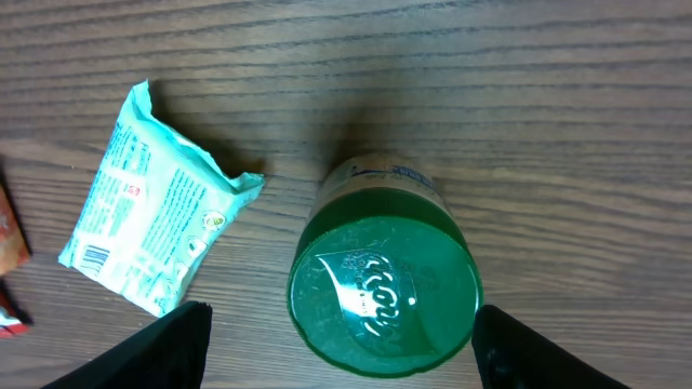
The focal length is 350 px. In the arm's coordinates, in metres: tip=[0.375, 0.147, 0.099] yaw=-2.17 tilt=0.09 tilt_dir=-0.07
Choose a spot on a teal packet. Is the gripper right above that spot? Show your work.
Teal packet: pixel (164, 200)
Spot straight below the gripper: (344, 287)
Offset right in the image ≈ -0.093 m
Offset up in the image ≈ 0.002 m
Image right, in the arm's axes = (cos(yaw), sin(yaw)) = (cos(-2.17), sin(-2.17)) = (-0.564, -0.826)
Image up, in the arm's axes = (-sin(yaw), cos(yaw)) = (0.826, -0.564)
Move = offset right × image right + offset up × image up = -0.093 × (-0.564, -0.826) + 0.002 × (0.826, -0.564) = (0.054, 0.076) m
Goal = tip + move = (0.375, 0.147) + (0.054, 0.076) = (0.429, 0.223) m
Distance to move = √(0.054² + 0.076²) = 0.093 m
Lined up (within 0.02 m)? 0.093 ≥ 0.02, so no
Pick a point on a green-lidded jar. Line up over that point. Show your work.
Green-lidded jar: pixel (385, 290)
Spot straight below the gripper: (344, 287)
Offset right in the image ≈ 0.013 m
Offset up in the image ≈ 0.000 m
Image right, in the arm's axes = (cos(yaw), sin(yaw)) = (cos(-2.17), sin(-2.17)) = (-0.564, -0.826)
Image up, in the arm's axes = (-sin(yaw), cos(yaw)) = (0.826, -0.564)
Move = offset right × image right + offset up × image up = 0.013 × (-0.564, -0.826) + 0.000 × (0.826, -0.564) = (-0.007, -0.011) m
Goal = tip + move = (0.375, 0.147) + (-0.007, -0.011) = (0.368, 0.136) m
Distance to move = √((-0.007)² + (-0.011)²) = 0.013 m
Lined up to begin with (within 0.02 m)? 0.013 < 0.02, so yes
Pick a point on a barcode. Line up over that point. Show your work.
Barcode: pixel (94, 257)
Spot straight below the gripper: (344, 287)
Offset right in the image ≈ -0.145 m
Offset up in the image ≈ -0.037 m (measured parallel to the ground, though from here the point appears above the landing spot)
Image right, in the arm's axes = (cos(yaw), sin(yaw)) = (cos(-2.17), sin(-2.17)) = (-0.564, -0.826)
Image up, in the arm's axes = (-sin(yaw), cos(yaw)) = (0.826, -0.564)
Move = offset right × image right + offset up × image up = -0.145 × (-0.564, -0.826) + (-0.037) × (0.826, -0.564) = (0.051, 0.141) m
Goal = tip + move = (0.375, 0.147) + (0.051, 0.141) = (0.426, 0.288) m
Distance to move = √(0.051² + 0.141²) = 0.150 m
Lined up to begin with (within 0.02 m)? 0.150 ≥ 0.02, so no
